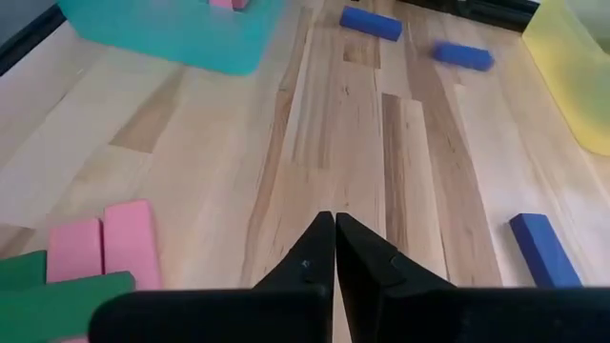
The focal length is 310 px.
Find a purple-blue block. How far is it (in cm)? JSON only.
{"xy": [471, 57], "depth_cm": 38.7}
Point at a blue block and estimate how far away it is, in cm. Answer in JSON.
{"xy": [554, 272], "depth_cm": 21.7}
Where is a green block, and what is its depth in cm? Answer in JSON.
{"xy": [48, 311], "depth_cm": 13.8}
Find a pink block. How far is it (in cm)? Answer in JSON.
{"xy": [130, 248], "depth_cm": 17.1}
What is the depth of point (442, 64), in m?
0.38
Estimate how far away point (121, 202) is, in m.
0.20
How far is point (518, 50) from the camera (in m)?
0.44
